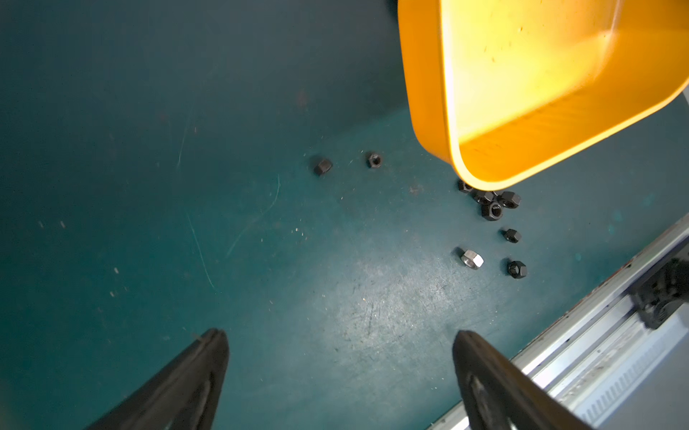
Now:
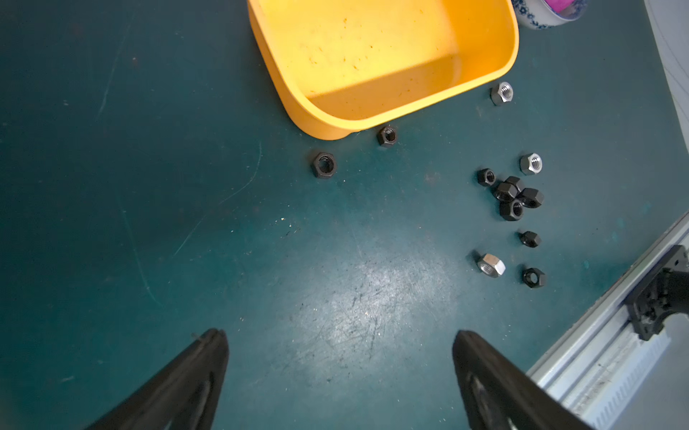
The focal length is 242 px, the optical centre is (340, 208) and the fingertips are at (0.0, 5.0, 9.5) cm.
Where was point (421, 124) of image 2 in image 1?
[404, 147]
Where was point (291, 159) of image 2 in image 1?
[300, 185]
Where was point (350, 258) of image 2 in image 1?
[349, 257]
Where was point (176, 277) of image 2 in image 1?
[226, 273]
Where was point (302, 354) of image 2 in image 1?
[315, 329]
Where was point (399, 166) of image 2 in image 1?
[387, 183]
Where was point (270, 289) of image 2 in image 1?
[290, 280]
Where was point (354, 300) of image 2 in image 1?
[353, 288]
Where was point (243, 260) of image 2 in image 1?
[270, 260]
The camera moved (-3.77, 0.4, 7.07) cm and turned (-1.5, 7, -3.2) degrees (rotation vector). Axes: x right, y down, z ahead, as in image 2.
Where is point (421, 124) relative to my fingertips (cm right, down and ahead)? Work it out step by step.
Same point in image 1: (404, 147)
Lens distortion: small
Corrected for the turn = (404, 147) rotated by (1.5, -7, 3.2) degrees = (377, 145)
Disparity in x = 377 - 421 = -44 px
Pixels from centre = 377 - 340 = 37 px
Depth = (focal length × move right - pixels from centre × move ahead) / disparity = (242 × (-3.77) - 37 × 7.07) / (-44) = (-912.34 - 261.59) / (-44) = -1173.93 / (-44) = 26.7 cm
Right of the camera ≈ 8.9 cm
Down from the camera ≈ -8.7 cm
From the fingertips = (right, down, depth) - fingertips = (8.9, -8.7, 26.7) - (0.0, 5.0, 9.5) = (8.9, -13.7, 17.2) cm
Would the fingertips close on that exact spot? no
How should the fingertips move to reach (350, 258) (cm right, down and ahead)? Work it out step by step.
Same point in image 1: (349, 257)
Lens distortion: small
Corrected for the turn = (349, 257) rotated by (1.5, -7, 3.2) degrees = (317, 250)
Disparity in x = 317 - 350 = -33 px
Pixels from centre = 317 - 340 = -23 px
Depth = (focal length × move right - pixels from centre × move ahead) / disparity = (242 × (-3.77) - (-23) × 7.07) / (-33) = (-912.34 - (-162.61)) / (-33) = -749.73 / (-33) = 22.7 cm
Right of the camera ≈ 0.9 cm
Down from the camera ≈ 4.4 cm
From the fingertips = (right, down, depth) - fingertips = (0.9, 4.4, 22.7) - (0.0, 5.0, 9.5) = (0.9, -0.6, 13.2) cm
Would the fingertips close on that exact spot? no
